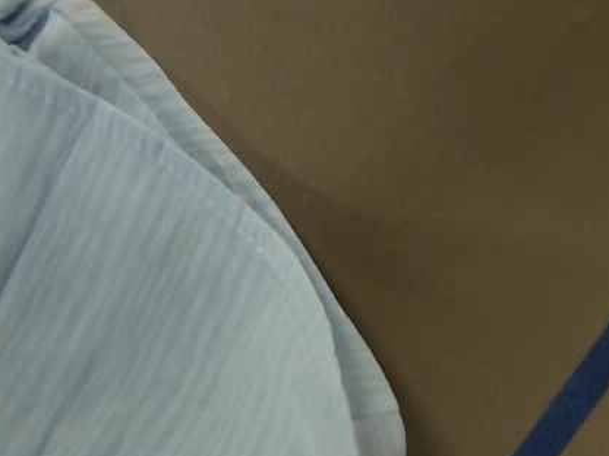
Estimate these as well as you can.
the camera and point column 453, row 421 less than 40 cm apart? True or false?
true
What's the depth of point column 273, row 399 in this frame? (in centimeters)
18.3 cm
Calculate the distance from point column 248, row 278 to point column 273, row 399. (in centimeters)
3.4 cm
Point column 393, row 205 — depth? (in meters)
0.193 m
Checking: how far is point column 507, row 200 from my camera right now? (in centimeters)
19.1 cm
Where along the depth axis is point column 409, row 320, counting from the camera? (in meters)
0.192 m
